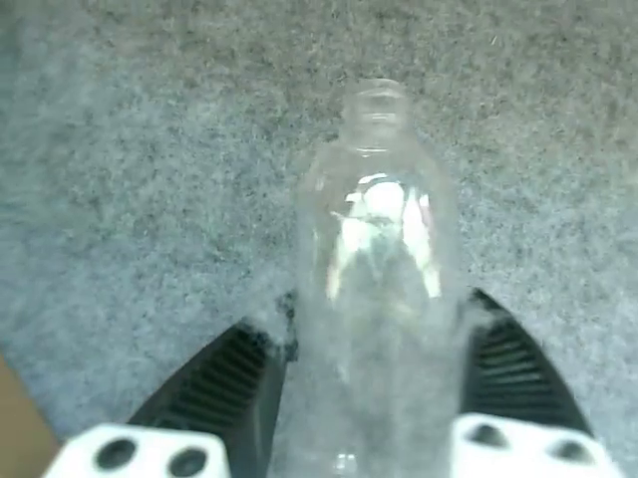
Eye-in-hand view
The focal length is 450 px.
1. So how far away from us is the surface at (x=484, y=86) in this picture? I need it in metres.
0.155 m
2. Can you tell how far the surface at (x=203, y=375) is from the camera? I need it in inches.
3.8 in
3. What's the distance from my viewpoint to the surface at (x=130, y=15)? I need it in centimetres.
13.9 cm
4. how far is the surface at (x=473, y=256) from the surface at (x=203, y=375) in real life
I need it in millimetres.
89 mm
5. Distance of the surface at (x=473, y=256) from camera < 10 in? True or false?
True
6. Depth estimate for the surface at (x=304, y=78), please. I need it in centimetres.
14.4 cm
